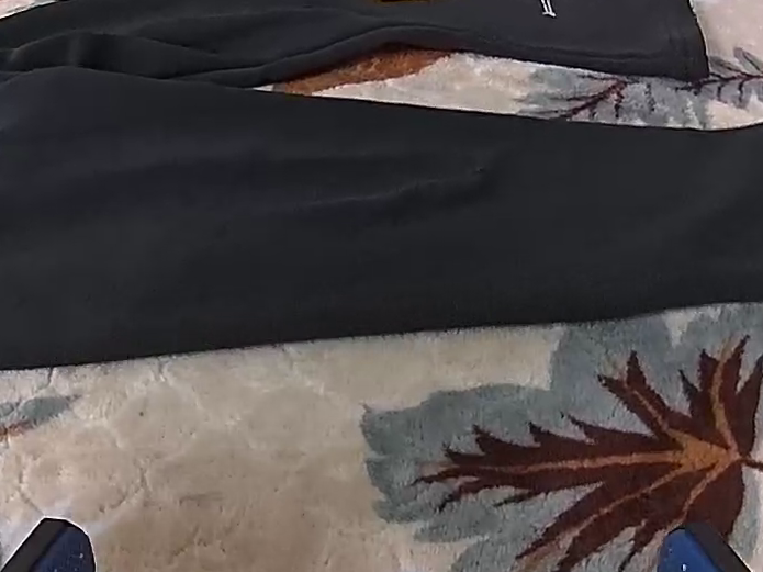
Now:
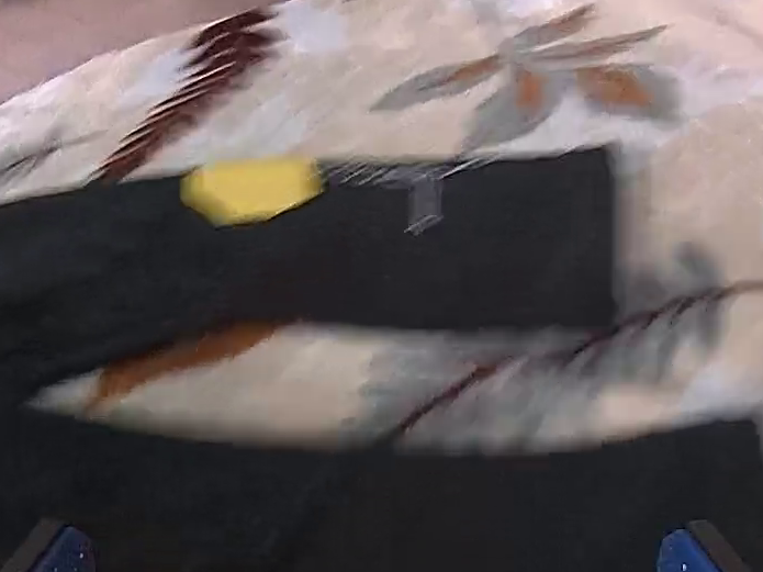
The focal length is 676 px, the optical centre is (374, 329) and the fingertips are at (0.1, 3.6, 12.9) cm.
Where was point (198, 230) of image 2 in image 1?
[362, 1]
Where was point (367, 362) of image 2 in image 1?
[523, 81]
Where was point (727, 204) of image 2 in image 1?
out of view
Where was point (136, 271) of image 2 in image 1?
[310, 19]
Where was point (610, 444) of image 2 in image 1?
[726, 128]
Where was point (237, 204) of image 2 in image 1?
out of view
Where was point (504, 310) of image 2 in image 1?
[624, 58]
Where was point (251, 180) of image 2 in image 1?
out of view
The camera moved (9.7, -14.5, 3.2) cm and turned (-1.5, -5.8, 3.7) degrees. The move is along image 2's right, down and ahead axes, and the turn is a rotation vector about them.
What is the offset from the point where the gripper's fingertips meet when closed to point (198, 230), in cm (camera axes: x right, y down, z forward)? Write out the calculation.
In image 1: (362, 1)
Lens distortion: too large to triangulate
Estimated depth ≈ 30.8 cm
Right of the camera ≈ -8.3 cm
Down from the camera ≈ -4.7 cm
Offset = (right, down, depth) - fingertips = (-8.3, -4.7, 30.8) - (0.1, 3.6, 12.9) = (-8.4, -8.3, 17.9) cm
Between the fingers? no
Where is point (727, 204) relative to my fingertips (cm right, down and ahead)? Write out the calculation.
In image 1: out of view, so can't triangulate
Estimated depth ≈ 26.8 cm
Right of the camera ≈ 15.7 cm
Down from the camera ≈ -5.6 cm
Offset = (right, down, depth) - fingertips = (15.7, -5.6, 26.8) - (0.1, 3.6, 12.9) = (15.6, -9.2, 13.9) cm
Between the fingers? no
